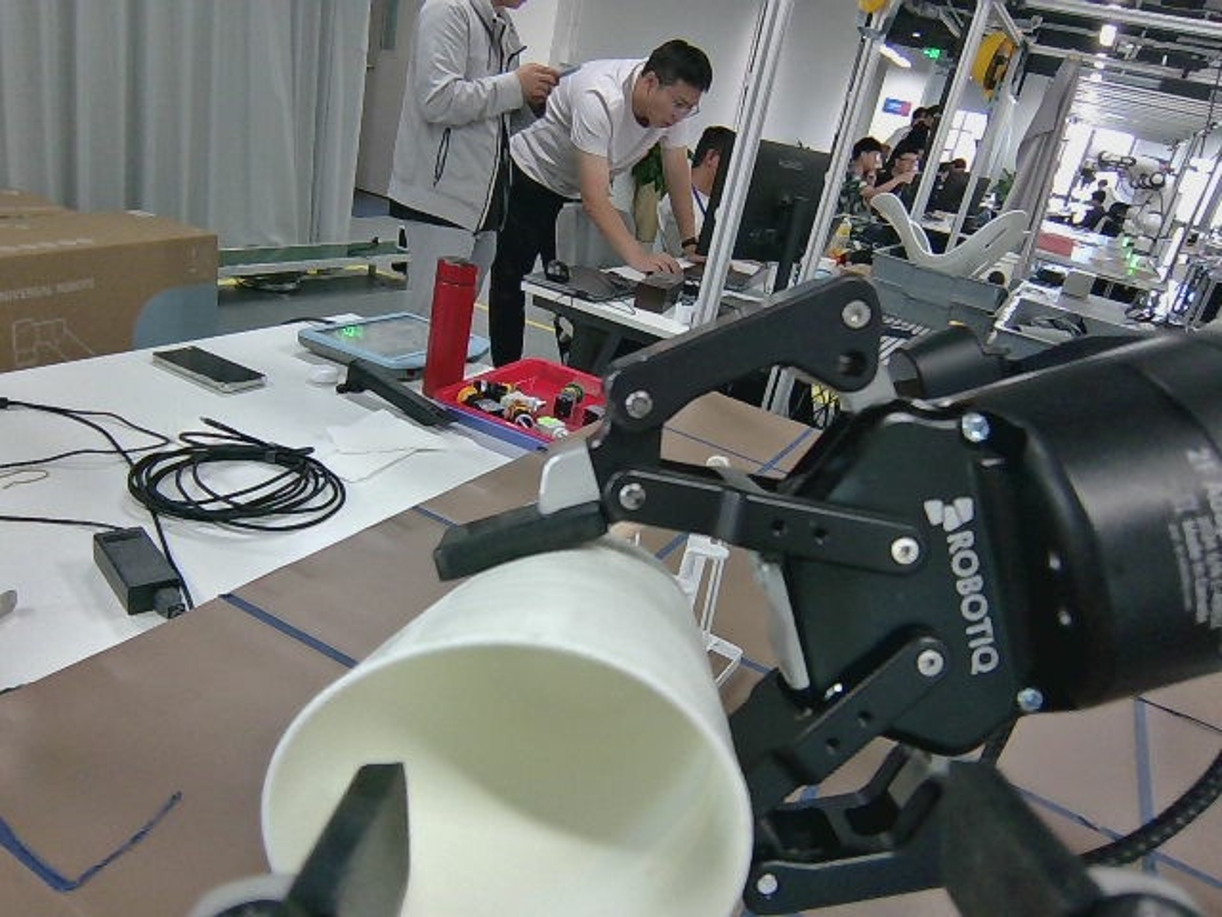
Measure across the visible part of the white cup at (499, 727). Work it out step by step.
Physical size ≈ 7.4 cm
Endpoints: (291, 727), (726, 727)
Size in the image = 726 − 291 = 435 px
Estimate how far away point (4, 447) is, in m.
1.022
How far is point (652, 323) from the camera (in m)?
2.148
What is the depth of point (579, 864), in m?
0.174
